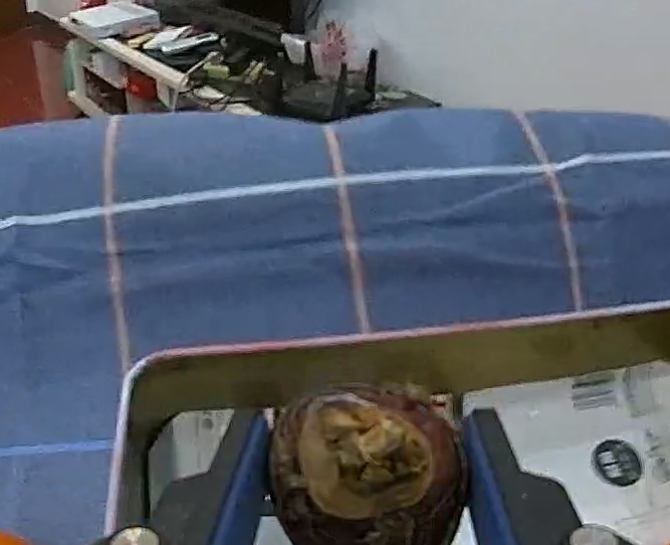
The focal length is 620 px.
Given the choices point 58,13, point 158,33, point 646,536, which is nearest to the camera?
point 646,536

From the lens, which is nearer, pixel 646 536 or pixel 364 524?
pixel 364 524

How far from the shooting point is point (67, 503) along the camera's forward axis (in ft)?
0.569

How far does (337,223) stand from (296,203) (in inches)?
0.67

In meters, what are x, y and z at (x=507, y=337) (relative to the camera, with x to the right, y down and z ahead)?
(0.053, 0.020, 0.182)

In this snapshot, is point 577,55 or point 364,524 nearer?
point 364,524

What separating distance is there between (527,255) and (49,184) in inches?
7.62

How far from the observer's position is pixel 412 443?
4.05 inches

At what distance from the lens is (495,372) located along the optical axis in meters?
0.194

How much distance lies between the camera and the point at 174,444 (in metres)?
0.180

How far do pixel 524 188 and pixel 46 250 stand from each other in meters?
0.192

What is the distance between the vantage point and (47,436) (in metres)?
0.192

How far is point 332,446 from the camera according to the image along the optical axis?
10.3cm

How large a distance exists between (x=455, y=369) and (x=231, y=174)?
112mm

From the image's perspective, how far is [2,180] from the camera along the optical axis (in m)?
0.223

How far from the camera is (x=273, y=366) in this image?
17.3 cm

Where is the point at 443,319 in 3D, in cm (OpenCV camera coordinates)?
(4.1, 1.8, 23.2)

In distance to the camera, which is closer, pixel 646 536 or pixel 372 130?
pixel 646 536

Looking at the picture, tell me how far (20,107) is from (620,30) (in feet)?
8.280

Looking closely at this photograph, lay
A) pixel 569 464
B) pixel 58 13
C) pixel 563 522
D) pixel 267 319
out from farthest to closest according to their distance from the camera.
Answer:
pixel 58 13, pixel 267 319, pixel 569 464, pixel 563 522

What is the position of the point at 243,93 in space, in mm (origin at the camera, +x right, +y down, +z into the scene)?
(-203, -394, 1306)

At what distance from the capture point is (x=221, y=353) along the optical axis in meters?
0.165

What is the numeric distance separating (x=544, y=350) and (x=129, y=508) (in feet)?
0.440
